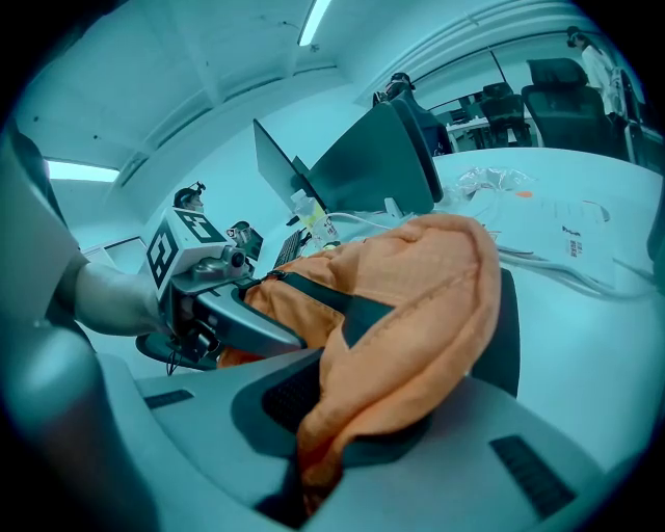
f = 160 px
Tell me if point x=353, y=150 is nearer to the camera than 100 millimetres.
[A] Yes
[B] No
[B] No
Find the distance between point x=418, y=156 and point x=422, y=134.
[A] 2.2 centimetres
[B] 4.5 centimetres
[B] 4.5 centimetres
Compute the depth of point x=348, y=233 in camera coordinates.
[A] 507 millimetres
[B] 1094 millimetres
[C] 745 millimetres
[A] 507 millimetres
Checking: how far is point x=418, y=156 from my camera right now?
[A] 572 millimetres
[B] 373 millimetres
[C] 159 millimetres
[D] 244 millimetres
[D] 244 millimetres
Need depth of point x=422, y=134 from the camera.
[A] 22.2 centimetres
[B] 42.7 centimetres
[A] 22.2 centimetres
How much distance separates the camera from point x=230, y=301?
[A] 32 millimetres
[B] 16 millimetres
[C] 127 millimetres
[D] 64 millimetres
[C] 127 millimetres
